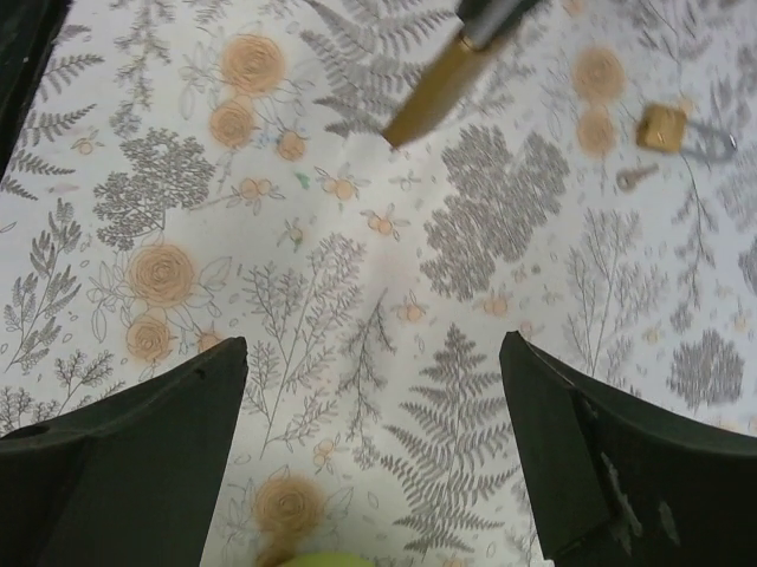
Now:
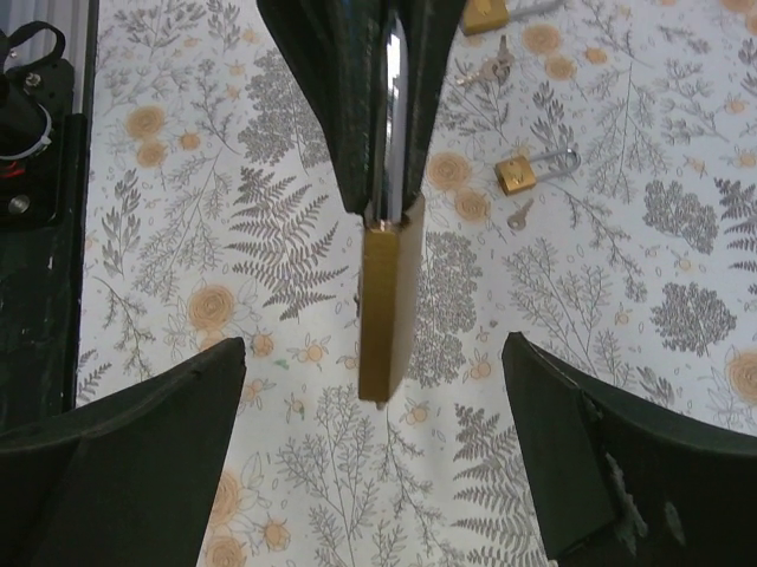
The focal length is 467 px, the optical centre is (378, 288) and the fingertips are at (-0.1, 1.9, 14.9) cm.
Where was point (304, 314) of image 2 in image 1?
[354, 140]
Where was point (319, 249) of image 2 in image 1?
[411, 76]
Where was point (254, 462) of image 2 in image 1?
[222, 265]
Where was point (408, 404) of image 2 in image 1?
[408, 298]
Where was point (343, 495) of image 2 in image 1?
[297, 346]
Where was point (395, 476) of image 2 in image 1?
[357, 357]
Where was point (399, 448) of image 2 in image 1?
[375, 333]
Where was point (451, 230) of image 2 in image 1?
[558, 146]
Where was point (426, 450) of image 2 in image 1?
[399, 350]
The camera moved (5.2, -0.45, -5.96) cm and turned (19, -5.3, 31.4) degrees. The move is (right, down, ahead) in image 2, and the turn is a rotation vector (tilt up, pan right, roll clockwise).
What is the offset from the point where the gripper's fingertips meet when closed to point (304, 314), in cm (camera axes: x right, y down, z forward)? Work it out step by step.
In image 1: (354, 140)
Lens distortion: small
With the camera's turn undone = (354, 140) rotated by (-19, 5.3, -31.4) degrees = (366, 314)
Disparity in x = 366 - 304 = 62 px
Pixels from centre = 366 - 378 = -12 px
Depth = (focal length × move right - pixels from centre × move ahead) / disparity = (467 × 5.2 - (-12) × (-5.96)) / 62 = (2428.4 - 71.52) / 62 = 2356.88 / 62 = 38.0 cm
Right of the camera = (x - centre x) × depth / focal length = (304 - 378) × 38.0 / 467 = -6.0 cm
Down from the camera = (y - centre y) × depth / focal length = (314 - 288) × 38.0 / 467 = 2.1 cm
Offset = (right, down, depth) - fingertips = (-6.0, 2.1, 38.0) - (-0.1, 1.9, 14.9) = (-5.9, 0.2, 23.1) cm
Between the fingers? no
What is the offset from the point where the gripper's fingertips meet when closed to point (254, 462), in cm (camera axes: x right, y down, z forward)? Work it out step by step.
In image 1: (222, 265)
Lens distortion: small
With the camera's turn undone = (222, 265) rotated by (-19, 5.3, -31.4) degrees = (312, 493)
Disparity in x = 312 - 254 = 58 px
Pixels from centre = 312 - 378 = -66 px
Depth = (focal length × move right - pixels from centre × move ahead) / disparity = (467 × 5.2 - (-66) × (-5.96)) / 58 = (2428.4 - 393.36) / 58 = 2035.04 / 58 = 35.1 cm
Right of the camera = (x - centre x) × depth / focal length = (254 - 378) × 35.1 / 467 = -9.3 cm
Down from the camera = (y - centre y) × depth / focal length = (462 - 288) × 35.1 / 467 = 13.1 cm
Offset = (right, down, depth) - fingertips = (-9.3, 13.1, 35.1) - (-0.1, 1.9, 14.9) = (-9.2, 11.2, 20.2) cm
Between the fingers? no
